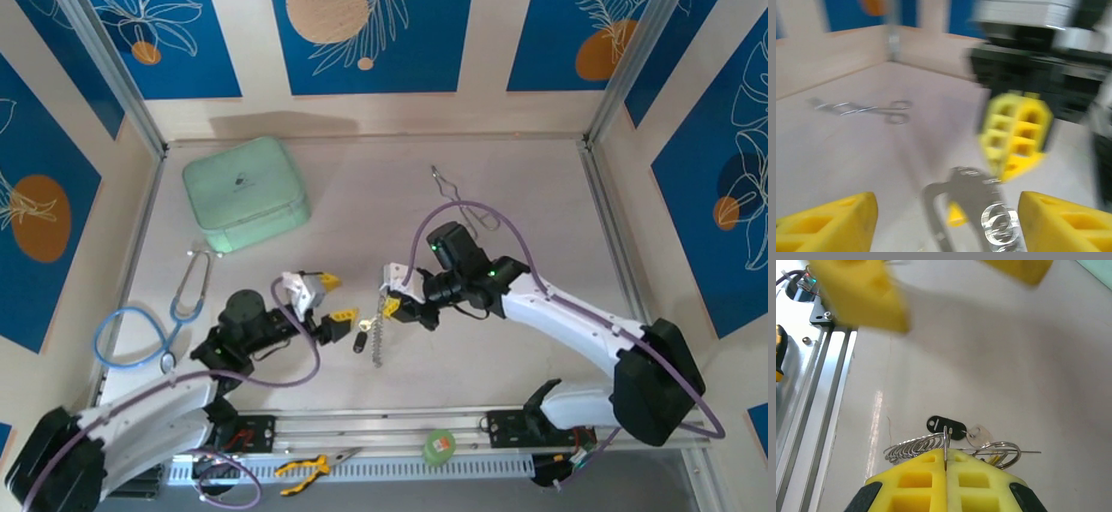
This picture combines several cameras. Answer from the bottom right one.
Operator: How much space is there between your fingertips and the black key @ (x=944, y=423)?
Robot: 153 mm
